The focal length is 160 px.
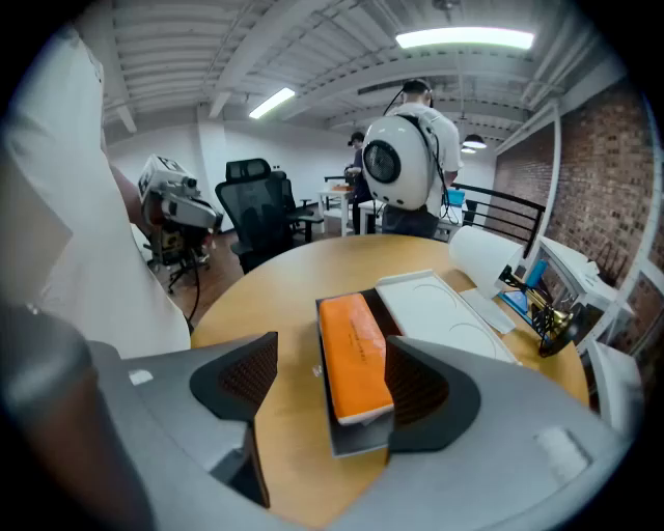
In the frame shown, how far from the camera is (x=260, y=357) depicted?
6.9 cm

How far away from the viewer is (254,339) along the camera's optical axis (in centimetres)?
7.3

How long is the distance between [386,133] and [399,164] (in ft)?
0.442

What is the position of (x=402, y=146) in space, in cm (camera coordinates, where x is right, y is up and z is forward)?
(27.1, 44.6, 48.3)

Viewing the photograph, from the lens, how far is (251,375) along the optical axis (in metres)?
0.060

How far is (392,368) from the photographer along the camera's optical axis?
0.074 meters

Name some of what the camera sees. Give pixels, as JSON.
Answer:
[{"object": "orange pack", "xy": [353, 348]}]

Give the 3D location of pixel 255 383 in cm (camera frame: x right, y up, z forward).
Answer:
(-3.8, -6.0, 6.4)

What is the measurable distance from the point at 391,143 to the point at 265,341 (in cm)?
70.4

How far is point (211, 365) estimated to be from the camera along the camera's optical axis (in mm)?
43

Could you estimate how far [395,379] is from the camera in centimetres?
6.9

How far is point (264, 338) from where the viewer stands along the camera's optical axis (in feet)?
0.253

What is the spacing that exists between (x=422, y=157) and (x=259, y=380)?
747mm

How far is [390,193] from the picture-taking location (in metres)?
0.643
